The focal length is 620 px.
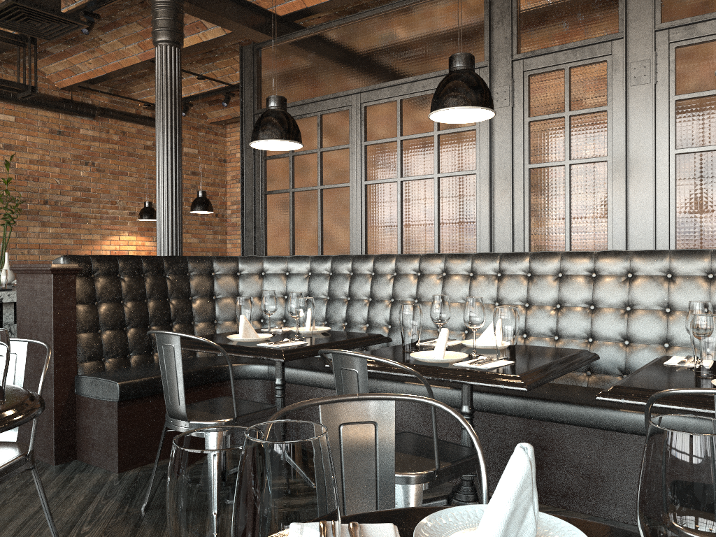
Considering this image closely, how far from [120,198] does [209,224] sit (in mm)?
1650

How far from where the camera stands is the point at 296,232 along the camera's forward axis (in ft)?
17.1

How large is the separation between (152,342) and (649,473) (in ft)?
12.8

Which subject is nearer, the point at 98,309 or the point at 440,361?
the point at 440,361

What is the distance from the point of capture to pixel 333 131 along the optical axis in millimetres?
4954

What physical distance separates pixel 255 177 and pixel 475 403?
3.14m

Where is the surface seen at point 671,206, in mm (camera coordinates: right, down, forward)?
(1769, -349, 3499)

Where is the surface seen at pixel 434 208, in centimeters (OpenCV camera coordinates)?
(54, -43, 440)

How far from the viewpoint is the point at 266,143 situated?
11.3 feet

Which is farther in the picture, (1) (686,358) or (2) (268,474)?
(1) (686,358)

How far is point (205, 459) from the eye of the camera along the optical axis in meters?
0.59

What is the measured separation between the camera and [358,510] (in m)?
1.34

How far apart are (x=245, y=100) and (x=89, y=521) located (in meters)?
3.83

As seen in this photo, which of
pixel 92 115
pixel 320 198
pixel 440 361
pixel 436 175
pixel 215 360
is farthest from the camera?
pixel 92 115

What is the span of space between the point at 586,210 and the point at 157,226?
3171 mm

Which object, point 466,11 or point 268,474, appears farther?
point 466,11

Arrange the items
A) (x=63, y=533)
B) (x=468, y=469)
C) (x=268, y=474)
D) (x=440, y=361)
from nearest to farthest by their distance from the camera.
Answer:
1. (x=268, y=474)
2. (x=468, y=469)
3. (x=440, y=361)
4. (x=63, y=533)

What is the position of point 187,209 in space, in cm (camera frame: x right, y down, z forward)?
(-273, -94, 990)

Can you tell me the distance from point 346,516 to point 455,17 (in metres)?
4.03

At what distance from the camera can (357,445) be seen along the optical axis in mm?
1354

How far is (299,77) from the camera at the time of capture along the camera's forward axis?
16.9ft

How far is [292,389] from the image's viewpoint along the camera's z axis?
3873 millimetres

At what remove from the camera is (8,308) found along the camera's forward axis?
605 centimetres
